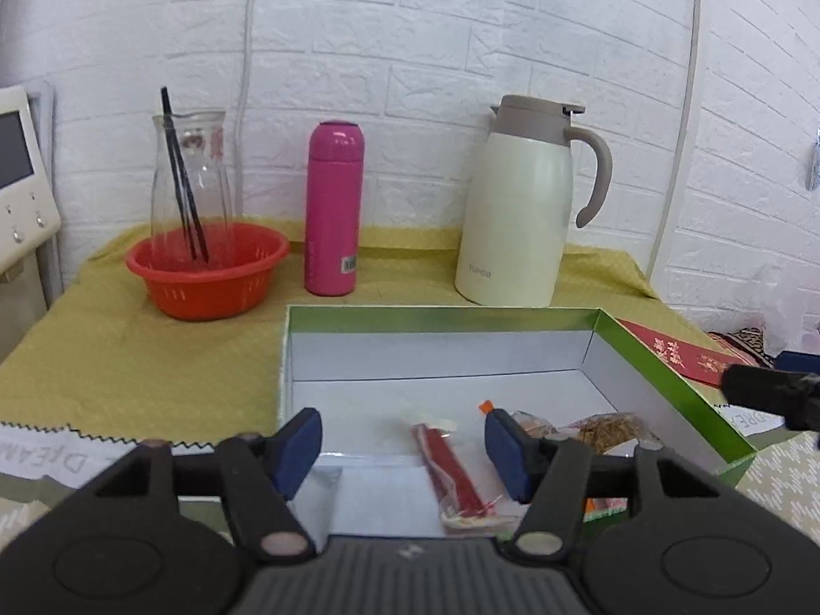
<question>Cutting a strip off one side of this photo to lose the cream thermal jug but keep the pink flask, which side should I cut, left or right?</question>
<answer>Right</answer>
<question>Counting objects from the left edge of the photo, would the cream thermal jug be counted before the pink flask?</question>
<answer>No</answer>
